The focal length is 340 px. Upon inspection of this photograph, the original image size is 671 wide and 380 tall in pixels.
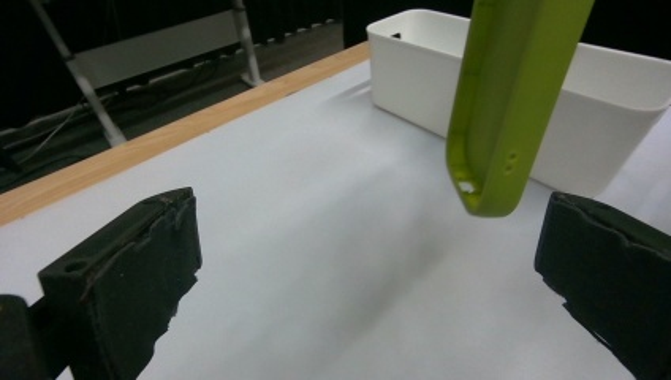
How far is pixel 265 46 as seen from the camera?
7.768 feet

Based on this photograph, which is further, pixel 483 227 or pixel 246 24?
pixel 246 24

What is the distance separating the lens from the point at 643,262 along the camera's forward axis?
0.205 feet

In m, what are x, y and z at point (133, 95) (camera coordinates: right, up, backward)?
(-1.142, 0.537, -1.932)

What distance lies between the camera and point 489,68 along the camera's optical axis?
159 mm

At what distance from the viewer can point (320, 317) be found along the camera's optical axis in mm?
237

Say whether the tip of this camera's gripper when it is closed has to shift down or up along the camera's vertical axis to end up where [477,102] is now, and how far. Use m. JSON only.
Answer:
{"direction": "up", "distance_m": 0.052}

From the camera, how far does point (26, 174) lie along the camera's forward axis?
56.33 inches

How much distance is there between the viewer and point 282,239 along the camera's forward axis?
11.41 inches

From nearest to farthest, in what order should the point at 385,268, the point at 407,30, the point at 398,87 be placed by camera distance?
the point at 385,268 → the point at 398,87 → the point at 407,30

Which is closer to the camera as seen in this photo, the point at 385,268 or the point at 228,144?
the point at 385,268

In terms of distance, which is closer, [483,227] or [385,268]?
[385,268]

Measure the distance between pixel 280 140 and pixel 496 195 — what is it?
1.004ft

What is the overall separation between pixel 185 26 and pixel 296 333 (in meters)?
1.70

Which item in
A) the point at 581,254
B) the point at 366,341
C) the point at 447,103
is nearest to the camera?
the point at 581,254

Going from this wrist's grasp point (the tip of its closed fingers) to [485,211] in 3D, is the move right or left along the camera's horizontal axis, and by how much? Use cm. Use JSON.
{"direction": "right", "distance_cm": 4.7}

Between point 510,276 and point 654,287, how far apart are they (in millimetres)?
207

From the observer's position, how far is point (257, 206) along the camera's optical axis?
0.32m

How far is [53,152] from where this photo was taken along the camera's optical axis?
1.55 metres

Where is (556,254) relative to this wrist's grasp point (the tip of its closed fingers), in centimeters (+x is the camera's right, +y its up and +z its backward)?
(4.4, -0.8, 3.0)

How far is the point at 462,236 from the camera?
0.917 feet

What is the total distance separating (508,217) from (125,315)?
29.5cm

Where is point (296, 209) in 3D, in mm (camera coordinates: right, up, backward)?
(-35, -17, -315)

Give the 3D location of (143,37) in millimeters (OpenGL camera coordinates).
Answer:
(-825, 658, -1462)

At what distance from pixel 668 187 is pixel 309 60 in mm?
2079

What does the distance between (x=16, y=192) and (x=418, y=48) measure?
0.47 m

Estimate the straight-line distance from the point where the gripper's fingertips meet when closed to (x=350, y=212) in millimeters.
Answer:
194
